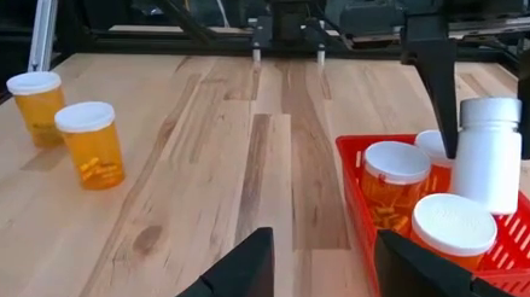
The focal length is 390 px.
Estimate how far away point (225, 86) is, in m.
0.550
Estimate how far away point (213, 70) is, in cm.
60.4
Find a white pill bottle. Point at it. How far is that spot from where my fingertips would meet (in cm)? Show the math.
Where the fingertips would meet: pixel (331, 243), depth ≈ 10.9 cm
White pill bottle: pixel (490, 150), depth ≈ 22.9 cm
Ahead = object depth - fingertip depth = 22.9 - 10.9 = 12.0 cm
Right of the fingertips ≈ 10.5 cm
Down from the fingertips ≈ -3.4 cm
Distance = √(ahead² + right² + down²) = √(12.0² + 10.5² + (-3.4)²) = 16.3 cm
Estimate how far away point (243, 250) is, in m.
0.091
